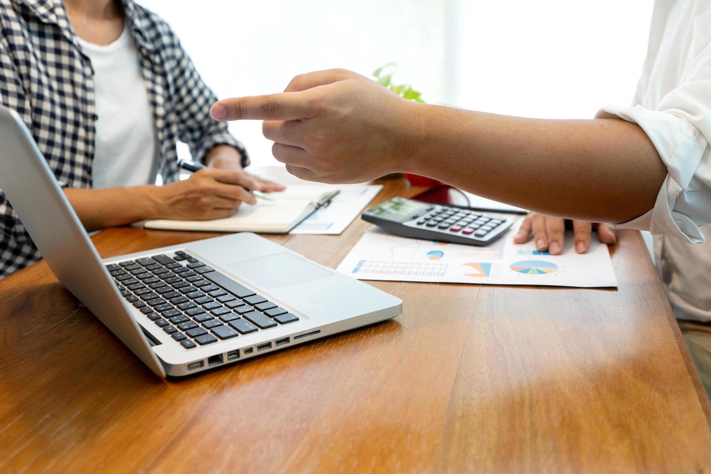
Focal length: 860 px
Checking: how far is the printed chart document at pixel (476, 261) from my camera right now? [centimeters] Approximately 91.9 centimeters.
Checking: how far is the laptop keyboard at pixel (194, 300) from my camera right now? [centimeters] Approximately 78.1 centimeters.
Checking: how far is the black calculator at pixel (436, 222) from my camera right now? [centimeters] Approximately 100.7 centimeters.
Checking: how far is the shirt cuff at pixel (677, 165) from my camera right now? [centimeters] Approximately 75.2 centimeters.
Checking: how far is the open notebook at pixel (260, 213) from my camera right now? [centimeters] Approximately 110.8 centimeters.
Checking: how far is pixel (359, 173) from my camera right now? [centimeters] Approximately 80.0 centimeters.
